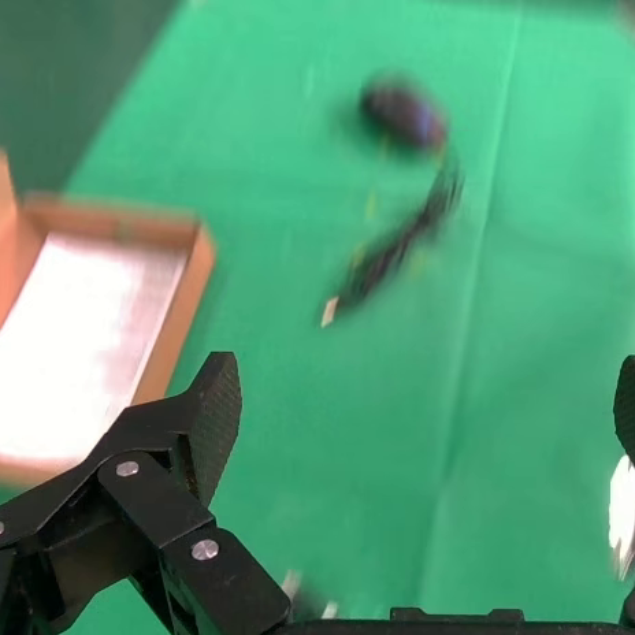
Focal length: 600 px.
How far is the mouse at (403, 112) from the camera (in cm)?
57.5
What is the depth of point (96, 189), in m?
0.581
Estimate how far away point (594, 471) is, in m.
0.450
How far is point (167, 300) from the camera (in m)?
0.521
